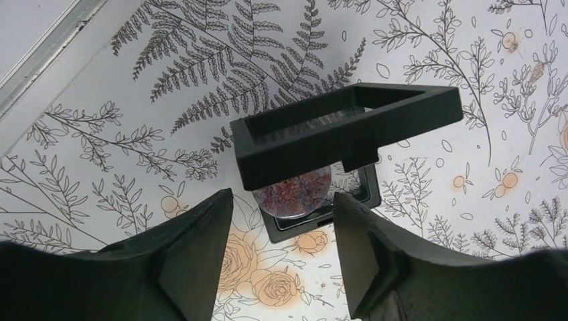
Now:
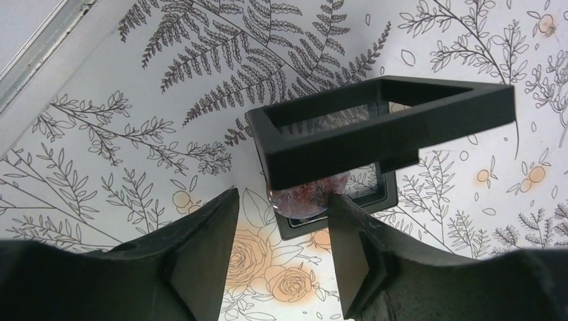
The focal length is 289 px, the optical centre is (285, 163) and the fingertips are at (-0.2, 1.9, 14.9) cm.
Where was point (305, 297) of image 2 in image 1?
[291, 301]
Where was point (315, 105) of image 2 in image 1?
[293, 113]
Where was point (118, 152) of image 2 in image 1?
[109, 158]
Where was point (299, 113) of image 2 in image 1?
[279, 120]
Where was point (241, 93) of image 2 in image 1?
[226, 104]
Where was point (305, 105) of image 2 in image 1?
[284, 113]
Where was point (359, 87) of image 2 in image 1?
[333, 94]
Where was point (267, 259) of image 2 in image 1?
[253, 263]
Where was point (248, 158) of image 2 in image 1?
[233, 165]
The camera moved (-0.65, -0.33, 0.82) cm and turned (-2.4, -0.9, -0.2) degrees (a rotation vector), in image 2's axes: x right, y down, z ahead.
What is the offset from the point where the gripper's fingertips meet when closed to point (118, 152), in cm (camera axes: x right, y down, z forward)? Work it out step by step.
Same point in image 1: (109, 158)
Lens distortion: small
Corrected for the turn = (109, 158) rotated by (2.4, 0.9, 0.2) degrees = (115, 145)
Parallax in y = 145 - 152 = -7 px, too small to triangulate
Depth by eye ≈ 13.7 cm
Right of the camera = (x - centre x) · depth / focal length = (118 - 285) · 13.7 / 289 = -7.9 cm
Down from the camera = (y - centre y) · depth / focal length = (152 - 163) · 13.7 / 289 = -0.5 cm
From the fingertips = (right, down, depth) - fingertips = (-7.9, -0.5, 13.7) - (-0.2, 1.9, 14.9) = (-7.7, -2.4, -1.2) cm
Between the fingers? no
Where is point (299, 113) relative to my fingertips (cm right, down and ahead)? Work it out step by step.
Same point in image 1: (279, 120)
Lens distortion: small
Corrected for the turn = (279, 120) rotated by (2.4, 0.9, 0.2) degrees = (284, 108)
Parallax in x = 284 - 299 = -15 px
Pixels from centre = 284 - 285 = -1 px
Depth = (focal length · move right - pixels from centre · move ahead) / parallax = (289 · (-0.65) - (-1) · 0.82) / (-15) = (-187.85 - (-0.82)) / (-15) = -187.03 / (-15) = 12.5 cm
Right of the camera = (x - centre x) · depth / focal length = (299 - 285) · 12.5 / 289 = 0.6 cm
Down from the camera = (y - centre y) · depth / focal length = (113 - 163) · 12.5 / 289 = -2.2 cm
From the fingertips = (right, down, depth) - fingertips = (0.6, -2.2, 12.5) - (-0.2, 1.9, 14.9) = (0.8, -4.1, -2.4) cm
Between the fingers? no
